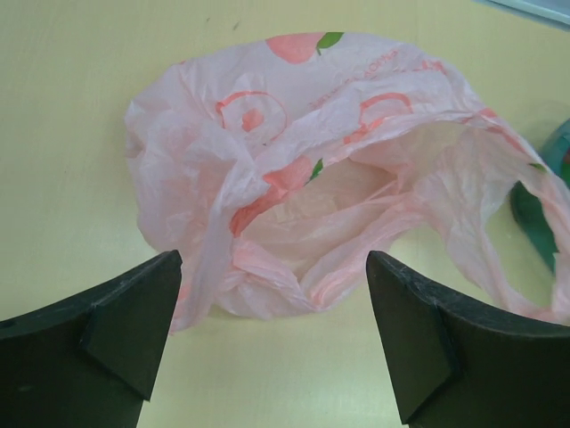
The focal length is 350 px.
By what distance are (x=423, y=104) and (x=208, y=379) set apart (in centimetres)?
31.5

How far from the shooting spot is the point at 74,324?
7.6cm

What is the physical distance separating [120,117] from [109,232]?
0.411 feet

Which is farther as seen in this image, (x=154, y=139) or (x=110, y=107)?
(x=110, y=107)

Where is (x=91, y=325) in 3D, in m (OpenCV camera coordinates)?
(-0.047, 0.025, 0.082)

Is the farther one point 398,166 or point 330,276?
point 398,166

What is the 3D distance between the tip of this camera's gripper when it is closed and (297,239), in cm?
23.8

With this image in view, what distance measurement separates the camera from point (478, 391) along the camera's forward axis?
67mm

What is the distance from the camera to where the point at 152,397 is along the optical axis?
32.2 cm

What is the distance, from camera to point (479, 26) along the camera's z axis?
0.538 m

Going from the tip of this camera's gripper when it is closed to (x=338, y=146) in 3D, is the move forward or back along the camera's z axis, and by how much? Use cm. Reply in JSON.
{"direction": "forward", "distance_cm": 10.6}

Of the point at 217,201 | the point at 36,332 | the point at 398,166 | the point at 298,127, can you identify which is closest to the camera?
the point at 36,332

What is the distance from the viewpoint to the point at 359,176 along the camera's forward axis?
423 mm

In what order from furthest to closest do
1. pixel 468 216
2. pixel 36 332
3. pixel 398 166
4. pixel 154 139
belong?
pixel 398 166, pixel 468 216, pixel 154 139, pixel 36 332

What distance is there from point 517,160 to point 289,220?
8.71 inches

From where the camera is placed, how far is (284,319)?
1.204 feet

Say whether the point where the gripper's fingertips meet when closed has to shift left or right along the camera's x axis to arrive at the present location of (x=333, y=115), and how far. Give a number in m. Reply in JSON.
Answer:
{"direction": "right", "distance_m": 0.039}

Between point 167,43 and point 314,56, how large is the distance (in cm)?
19.8

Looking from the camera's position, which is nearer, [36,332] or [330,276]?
[36,332]

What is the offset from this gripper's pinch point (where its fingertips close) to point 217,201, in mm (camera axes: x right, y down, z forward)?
(-34, -26, 50)

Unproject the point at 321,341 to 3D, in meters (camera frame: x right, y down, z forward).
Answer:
(0.036, 0.131, 0.371)

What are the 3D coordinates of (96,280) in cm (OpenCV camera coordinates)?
(-18.3, 5.9, 33.1)

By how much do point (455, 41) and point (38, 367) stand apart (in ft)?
2.023

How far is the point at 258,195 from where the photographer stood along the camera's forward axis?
207 mm

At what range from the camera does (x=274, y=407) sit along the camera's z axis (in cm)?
34.7

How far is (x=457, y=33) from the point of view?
1.713 feet

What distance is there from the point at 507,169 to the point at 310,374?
271 mm
